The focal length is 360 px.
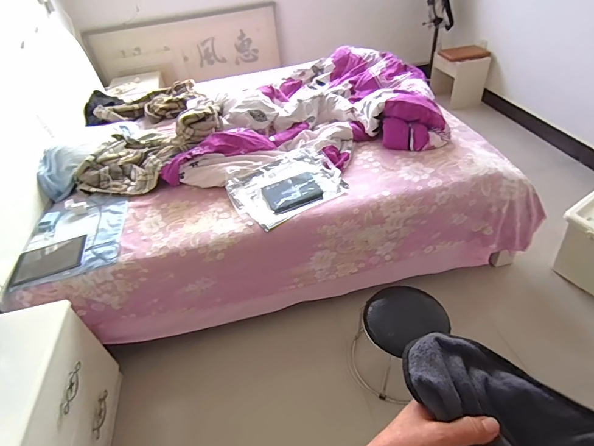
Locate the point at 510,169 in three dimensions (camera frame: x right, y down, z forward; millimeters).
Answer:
(832, -210, 1412)

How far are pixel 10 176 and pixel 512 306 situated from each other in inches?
87.15

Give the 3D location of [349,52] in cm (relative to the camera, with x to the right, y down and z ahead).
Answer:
(31.3, -102.2, 217.5)

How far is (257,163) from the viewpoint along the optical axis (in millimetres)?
1510

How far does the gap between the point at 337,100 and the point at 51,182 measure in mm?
1306

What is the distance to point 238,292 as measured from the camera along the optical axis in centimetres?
141.6

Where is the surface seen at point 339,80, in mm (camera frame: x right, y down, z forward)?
(248, -832, 2118)

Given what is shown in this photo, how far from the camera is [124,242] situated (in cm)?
130.3

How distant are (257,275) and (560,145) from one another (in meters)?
2.134

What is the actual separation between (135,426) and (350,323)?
0.905 metres

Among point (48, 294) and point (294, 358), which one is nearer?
point (48, 294)

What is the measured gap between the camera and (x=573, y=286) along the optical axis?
155.6 centimetres

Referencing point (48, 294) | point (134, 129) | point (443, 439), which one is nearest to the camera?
point (443, 439)

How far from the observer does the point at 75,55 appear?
2.167 m

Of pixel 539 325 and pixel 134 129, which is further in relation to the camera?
pixel 134 129

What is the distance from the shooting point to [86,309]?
51.09 inches

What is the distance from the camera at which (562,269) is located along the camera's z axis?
5.147 feet

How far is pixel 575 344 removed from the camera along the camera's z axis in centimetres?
156.6

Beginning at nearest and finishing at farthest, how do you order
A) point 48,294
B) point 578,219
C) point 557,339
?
point 48,294 < point 578,219 < point 557,339

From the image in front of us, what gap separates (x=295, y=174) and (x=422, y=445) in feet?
3.991

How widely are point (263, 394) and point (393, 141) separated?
47.58 inches

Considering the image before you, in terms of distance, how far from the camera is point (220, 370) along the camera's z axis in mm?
1498

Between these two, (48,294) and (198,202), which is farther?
(198,202)
